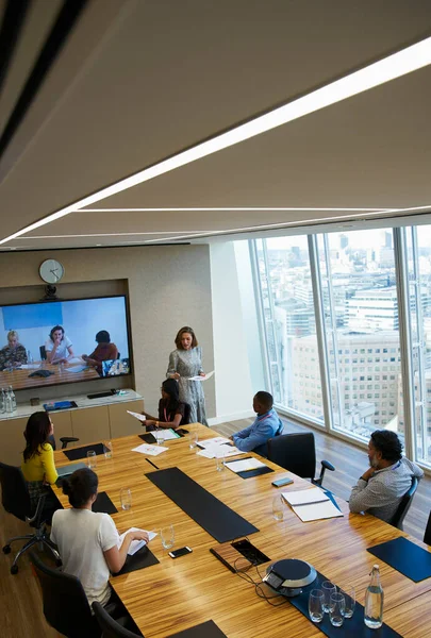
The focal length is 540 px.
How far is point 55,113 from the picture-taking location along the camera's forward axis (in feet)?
2.44

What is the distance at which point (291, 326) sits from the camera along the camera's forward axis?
8906mm

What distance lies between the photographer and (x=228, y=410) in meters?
8.66

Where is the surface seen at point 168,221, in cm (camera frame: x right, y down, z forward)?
(-28, -59, 328)

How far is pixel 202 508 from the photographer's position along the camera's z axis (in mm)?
3742

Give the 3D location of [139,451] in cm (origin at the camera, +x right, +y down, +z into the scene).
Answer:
(-69, 122, 500)

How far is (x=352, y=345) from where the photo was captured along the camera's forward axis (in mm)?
7621

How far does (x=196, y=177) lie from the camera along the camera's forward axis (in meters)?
1.57

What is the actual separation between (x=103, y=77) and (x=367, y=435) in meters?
7.44

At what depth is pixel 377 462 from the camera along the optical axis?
3670 millimetres

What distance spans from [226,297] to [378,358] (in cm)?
253

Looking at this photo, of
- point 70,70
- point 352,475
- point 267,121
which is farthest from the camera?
point 352,475

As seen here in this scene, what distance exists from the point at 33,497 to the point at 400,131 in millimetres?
4510

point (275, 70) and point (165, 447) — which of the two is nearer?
point (275, 70)

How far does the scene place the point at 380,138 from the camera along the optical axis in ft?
3.89

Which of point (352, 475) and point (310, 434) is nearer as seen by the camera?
point (310, 434)

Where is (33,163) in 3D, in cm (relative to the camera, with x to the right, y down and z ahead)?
(-38, -32, 113)

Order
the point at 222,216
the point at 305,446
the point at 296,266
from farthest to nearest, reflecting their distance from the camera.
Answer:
1. the point at 296,266
2. the point at 305,446
3. the point at 222,216

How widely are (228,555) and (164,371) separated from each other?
486 centimetres

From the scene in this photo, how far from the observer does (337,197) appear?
255 cm

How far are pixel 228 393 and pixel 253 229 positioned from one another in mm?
3913

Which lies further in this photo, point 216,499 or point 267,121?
point 216,499

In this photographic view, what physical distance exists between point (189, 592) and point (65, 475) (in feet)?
6.57
